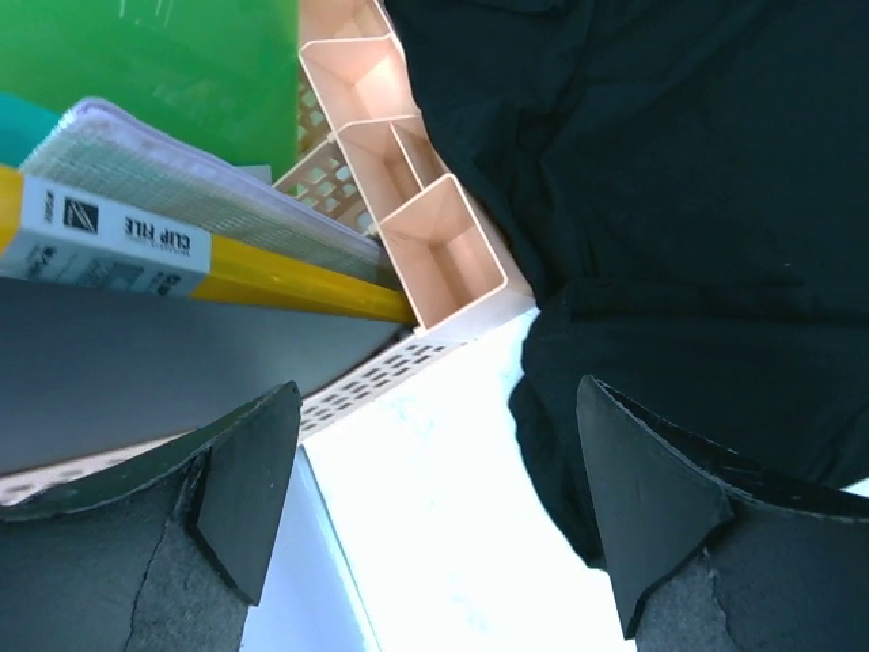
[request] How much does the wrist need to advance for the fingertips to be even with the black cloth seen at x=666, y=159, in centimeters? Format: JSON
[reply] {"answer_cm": 23.6}
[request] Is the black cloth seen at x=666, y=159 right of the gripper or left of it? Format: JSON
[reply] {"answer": "right"}
